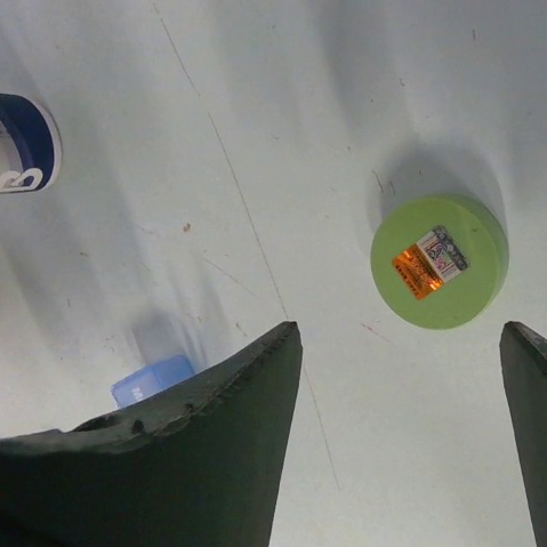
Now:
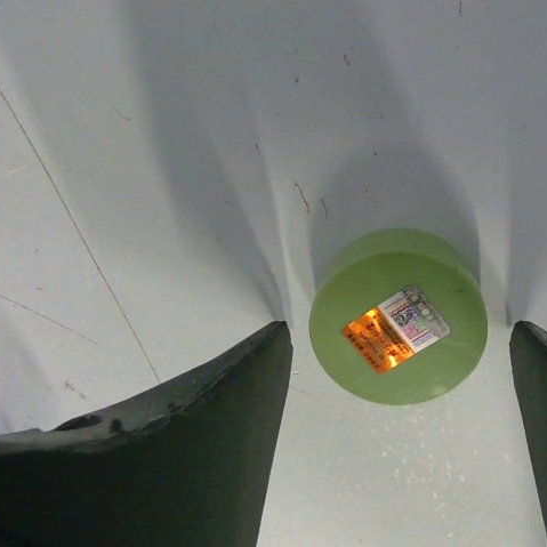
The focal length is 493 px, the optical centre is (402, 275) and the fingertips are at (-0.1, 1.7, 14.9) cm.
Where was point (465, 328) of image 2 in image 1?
[480, 263]
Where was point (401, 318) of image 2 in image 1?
[433, 253]
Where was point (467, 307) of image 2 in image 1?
[481, 246]
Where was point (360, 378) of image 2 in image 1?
[406, 303]
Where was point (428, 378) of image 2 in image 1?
[456, 305]
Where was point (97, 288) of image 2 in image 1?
[257, 254]
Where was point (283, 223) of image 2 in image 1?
[365, 199]
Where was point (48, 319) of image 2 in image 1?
[229, 276]
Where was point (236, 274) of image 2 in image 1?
[336, 239]
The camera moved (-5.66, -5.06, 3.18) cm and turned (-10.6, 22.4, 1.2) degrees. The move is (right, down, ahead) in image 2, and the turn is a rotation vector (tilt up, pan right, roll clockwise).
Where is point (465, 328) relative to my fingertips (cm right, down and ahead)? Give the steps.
Match in image 1: (480, 263)
Lens distortion: small
Without the rotation = (480, 263) rotated by (10.6, -22.4, -1.2) degrees = (282, 169)
Disparity in x = 282 - 465 = -183 px
Pixels from centre = 282 - 402 = -120 px
Depth = (focal length · move right - pixels from centre · move ahead) / disparity = (493 · (-5.66) - (-120) · 3.18) / (-183) = (-2790.38 - (-381.6)) / (-183) = -2408.78 / (-183) = 13.2 cm
Right of the camera = (x - centre x) · depth / focal length = (465 - 402) · 13.2 / 493 = 1.7 cm
Down from the camera = (y - centre y) · depth / focal length = (328 - 275) · 13.2 / 493 = 1.4 cm
Offset = (right, down, depth) - fingertips = (1.7, 1.4, 13.2) - (-0.1, 1.7, 14.9) = (1.8, -0.3, -1.7) cm
Between the fingers? maybe
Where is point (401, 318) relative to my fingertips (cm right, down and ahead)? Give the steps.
Match in image 1: (433, 253)
Lens distortion: small
Without the rotation = (433, 253) rotated by (10.6, -22.4, -1.2) degrees = (230, 156)
Disparity in x = 230 - 401 = -171 px
Pixels from centre = 230 - 402 = -172 px
Depth = (focal length · move right - pixels from centre · move ahead) / disparity = (493 · (-5.66) - (-172) · 3.18) / (-171) = (-2790.38 - (-546.96)) / (-171) = -2243.42 / (-171) = 13.1 cm
Right of the camera = (x - centre x) · depth / focal length = (401 - 402) · 13.1 / 493 = 0.0 cm
Down from the camera = (y - centre y) · depth / focal length = (318 - 275) · 13.1 / 493 = 1.1 cm
Offset = (right, down, depth) - fingertips = (0.0, 1.1, 13.1) - (-0.1, 1.7, 14.9) = (0.1, -0.6, -1.8) cm
Between the fingers? no
